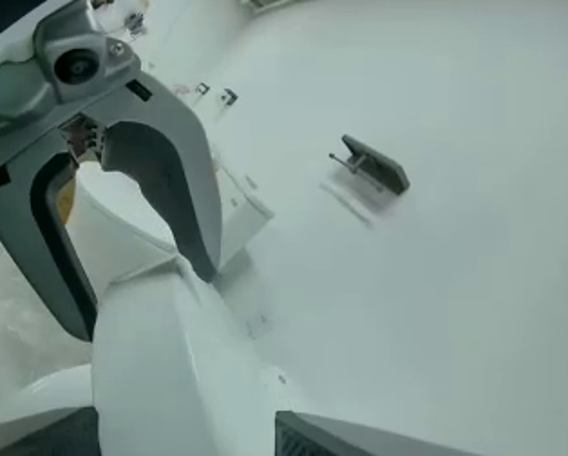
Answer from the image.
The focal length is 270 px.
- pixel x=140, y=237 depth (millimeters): 784
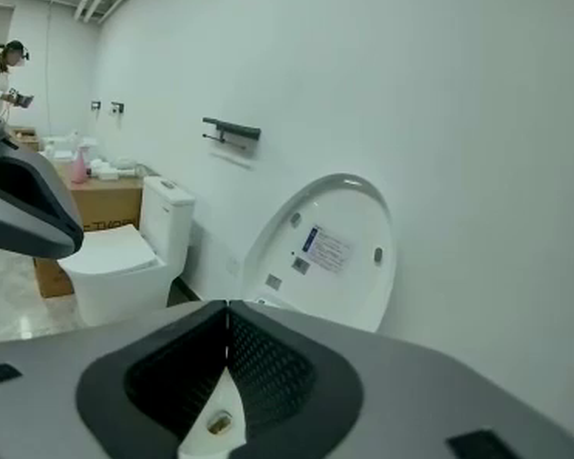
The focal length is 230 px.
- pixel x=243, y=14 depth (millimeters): 831
